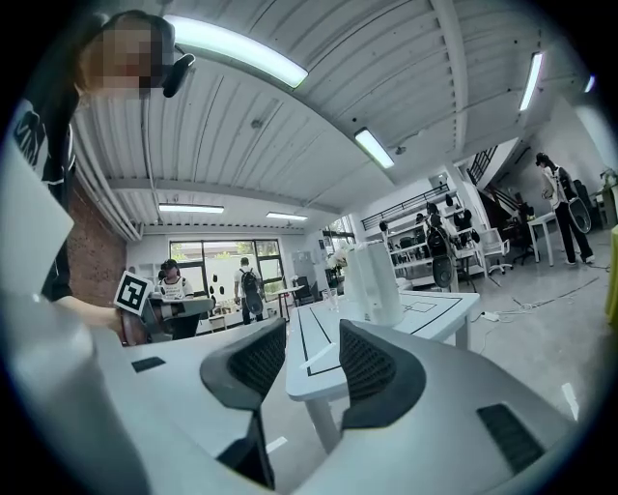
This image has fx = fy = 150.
- distance from camera to the table near (x=425, y=314) in metres?
- 0.35 m
- distance from camera to the spot at (x=419, y=160) in metres?
- 2.67 m
- the kettle near (x=372, y=281) vs the spot at (x=365, y=163), which is further away
- the spot at (x=365, y=163)
